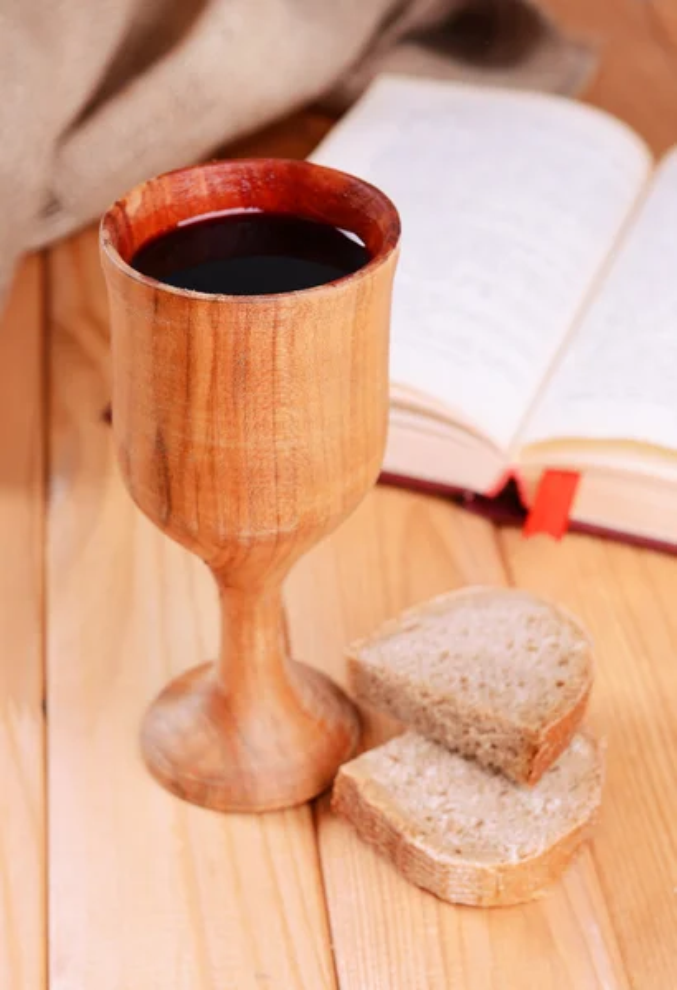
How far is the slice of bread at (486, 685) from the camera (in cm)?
70.7
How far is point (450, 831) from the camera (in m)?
0.679
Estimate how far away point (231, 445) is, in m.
0.624
